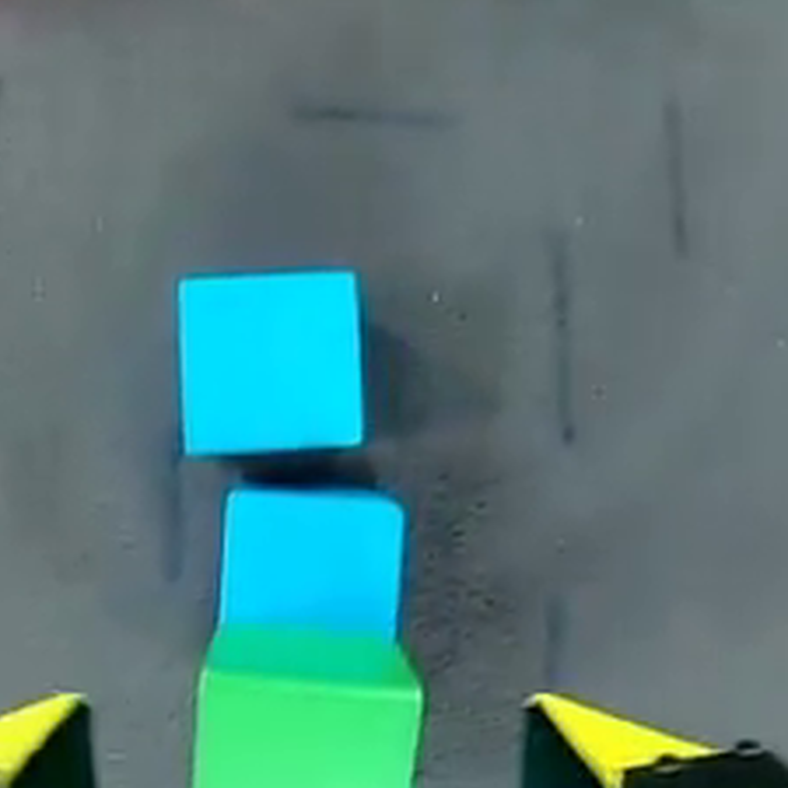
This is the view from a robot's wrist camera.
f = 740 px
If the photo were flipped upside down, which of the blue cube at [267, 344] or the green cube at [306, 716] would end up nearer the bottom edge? the blue cube
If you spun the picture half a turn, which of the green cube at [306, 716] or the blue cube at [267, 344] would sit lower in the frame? the blue cube
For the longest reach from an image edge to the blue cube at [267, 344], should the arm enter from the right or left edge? right
